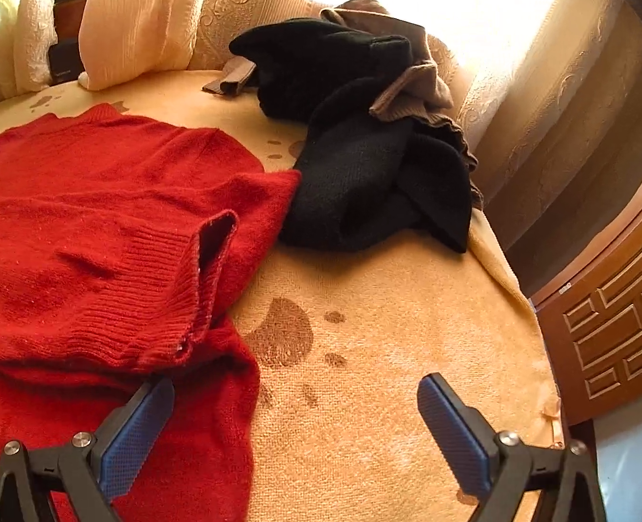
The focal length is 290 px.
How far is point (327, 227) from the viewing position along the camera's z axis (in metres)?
0.181

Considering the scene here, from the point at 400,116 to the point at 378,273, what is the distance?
0.464 ft

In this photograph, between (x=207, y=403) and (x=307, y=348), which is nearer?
(x=207, y=403)

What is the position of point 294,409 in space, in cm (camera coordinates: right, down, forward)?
(-1.3, 7.6, 13.9)

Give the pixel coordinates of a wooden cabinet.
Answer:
(626, 319)

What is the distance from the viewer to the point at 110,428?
0.061m

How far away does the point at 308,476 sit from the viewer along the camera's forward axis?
11.8 centimetres

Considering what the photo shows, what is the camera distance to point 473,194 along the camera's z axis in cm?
31.4

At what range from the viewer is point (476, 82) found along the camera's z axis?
32.1cm

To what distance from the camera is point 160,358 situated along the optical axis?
0.329 ft

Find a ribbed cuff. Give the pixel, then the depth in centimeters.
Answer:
(168,281), 13.3 centimeters

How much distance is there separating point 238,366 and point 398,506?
11.9 centimetres

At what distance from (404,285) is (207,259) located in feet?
0.486

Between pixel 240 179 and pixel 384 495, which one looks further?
pixel 240 179

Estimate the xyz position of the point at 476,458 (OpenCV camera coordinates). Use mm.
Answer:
(47, 55, 62)

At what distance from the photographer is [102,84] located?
255 mm

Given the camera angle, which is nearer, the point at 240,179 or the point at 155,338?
the point at 155,338

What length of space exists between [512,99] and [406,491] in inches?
22.60

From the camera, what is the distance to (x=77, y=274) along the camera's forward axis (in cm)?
12.1
